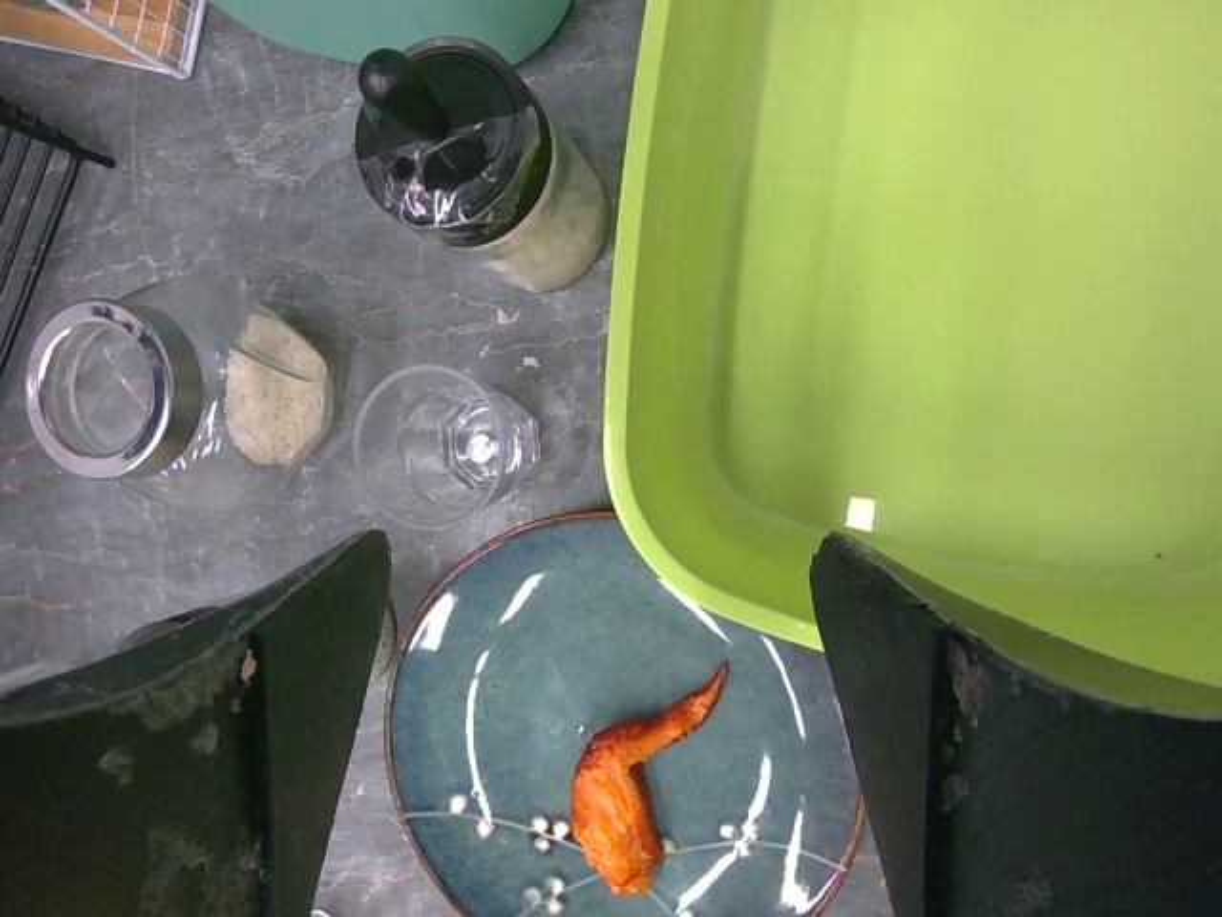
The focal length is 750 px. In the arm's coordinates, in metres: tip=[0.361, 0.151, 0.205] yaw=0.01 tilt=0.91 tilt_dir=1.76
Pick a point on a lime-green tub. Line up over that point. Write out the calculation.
Lime-green tub: pixel (860, 287)
Spot straight below the gripper: (681, 511)
Gap right in the picture: about 0.070 m
Gap up in the picture: about 0.091 m
Picture right, in the arm's axes = (cos(yaw), sin(yaw)) = (cos(0.01), sin(0.01)) = (1.000, 0.010)
Picture up, in the arm's axes = (-sin(yaw), cos(yaw)) = (-0.010, 1.000)
Move = gap right * picture right + gap up * picture up = 0.070 * (1.000, 0.010) + 0.091 * (-0.010, 1.000) = (0.069, 0.092) m
Target = tip + move = (0.361, 0.151) + (0.069, 0.092) = (0.430, 0.243) m
Distance to move = sqrt(0.069^2 + 0.092^2) = 0.115 m
Lined up before moving (within 0.02 m)? 0.115 >= 0.02, so no
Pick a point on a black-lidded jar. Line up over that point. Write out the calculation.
Black-lidded jar: pixel (480, 161)
Spot straight below the gripper: (681, 511)
Gap right in the picture: about -0.055 m
Gap up in the picture: about 0.114 m
Picture right, in the arm's axes = (cos(yaw), sin(yaw)) = (cos(0.01), sin(0.01)) = (1.000, 0.010)
Picture up, in the arm's axes = (-sin(yaw), cos(yaw)) = (-0.010, 1.000)
Move = gap right * picture right + gap up * picture up = -0.055 * (1.000, 0.010) + 0.114 * (-0.010, 1.000) = (-0.056, 0.113) m
Target = tip + move = (0.361, 0.151) + (-0.056, 0.113) = (0.305, 0.264) m
Distance to move = sqrt((-0.056)^2 + 0.113^2) = 0.126 m
Lined up before moving (within 0.02 m)? 0.126 >= 0.02, so no
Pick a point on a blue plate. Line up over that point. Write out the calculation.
Blue plate: pixel (480, 709)
Spot straight below the gripper: (681, 511)
Gap right in the picture: about -0.103 m
Gap up in the picture: about -0.096 m
Picture right, in the arm's axes = (cos(yaw), sin(yaw)) = (cos(0.01), sin(0.01)) = (1.000, 0.010)
Picture up, in the arm's axes = (-sin(yaw), cos(yaw)) = (-0.010, 1.000)
Move = gap right * picture right + gap up * picture up = -0.103 * (1.000, 0.010) + (-0.096) * (-0.010, 1.000) = (-0.102, -0.097) m
Target = tip + move = (0.361, 0.151) + (-0.102, -0.097) = (0.259, 0.054) m
Distance to move = sqrt((-0.102)^2 + (-0.097)^2) = 0.141 m
Lined up before moving (within 0.02 m)? 0.141 >= 0.02, so no
